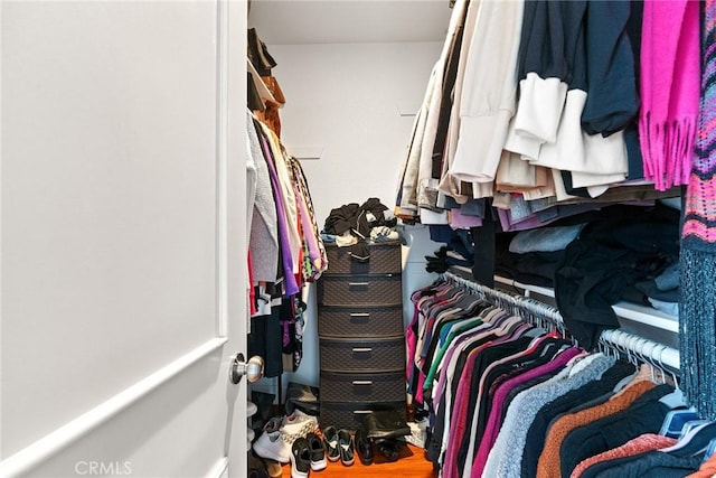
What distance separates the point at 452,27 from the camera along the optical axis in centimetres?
102

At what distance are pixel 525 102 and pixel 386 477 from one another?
1.70 meters

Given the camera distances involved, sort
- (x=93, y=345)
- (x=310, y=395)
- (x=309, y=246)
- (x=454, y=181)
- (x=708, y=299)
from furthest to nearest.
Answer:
(x=310, y=395), (x=309, y=246), (x=454, y=181), (x=708, y=299), (x=93, y=345)

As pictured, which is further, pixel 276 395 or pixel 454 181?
pixel 276 395

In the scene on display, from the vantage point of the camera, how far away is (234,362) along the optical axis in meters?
0.75

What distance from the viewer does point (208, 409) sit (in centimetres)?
64

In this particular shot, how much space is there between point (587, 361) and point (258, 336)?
1178 mm

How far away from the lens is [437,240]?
62.4 inches

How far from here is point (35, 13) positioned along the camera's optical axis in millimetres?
329

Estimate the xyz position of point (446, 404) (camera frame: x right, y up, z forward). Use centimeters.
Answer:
(25, -47, 112)

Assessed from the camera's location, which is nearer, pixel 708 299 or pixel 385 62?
pixel 708 299

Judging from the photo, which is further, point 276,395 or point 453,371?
point 276,395

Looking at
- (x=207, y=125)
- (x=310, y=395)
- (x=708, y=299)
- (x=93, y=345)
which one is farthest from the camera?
(x=310, y=395)

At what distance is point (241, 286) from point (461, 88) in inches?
23.0

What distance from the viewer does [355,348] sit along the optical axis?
217cm

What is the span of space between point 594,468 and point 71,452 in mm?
597

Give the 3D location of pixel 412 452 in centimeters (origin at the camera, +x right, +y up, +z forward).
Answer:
(26, -104, 193)

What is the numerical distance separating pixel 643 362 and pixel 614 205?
13.2 inches

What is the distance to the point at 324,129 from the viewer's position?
2551 mm

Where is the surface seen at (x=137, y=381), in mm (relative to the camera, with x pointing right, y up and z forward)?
(-251, -161, 452)

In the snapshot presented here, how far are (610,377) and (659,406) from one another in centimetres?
15

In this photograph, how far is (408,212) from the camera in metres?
1.73

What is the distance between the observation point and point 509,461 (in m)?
0.72
